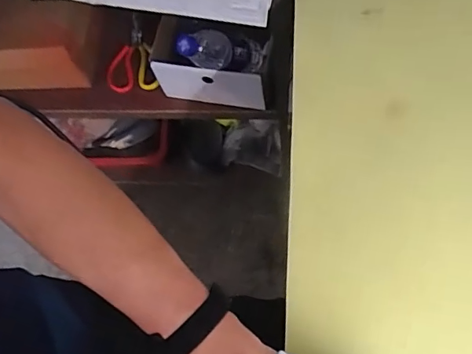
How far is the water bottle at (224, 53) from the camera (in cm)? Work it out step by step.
Opposite edges: (174, 45), (264, 55)
Physical size ≈ 15.3 cm
Size in pixels = sqrt((264 - 174)^2 + (55 - 45)^2) = 91 px
Focal length ≈ 470 px
Distance from the camera = focal length * physical size / size in pixels = 470 * 15.3 / 91 = 79.0 cm
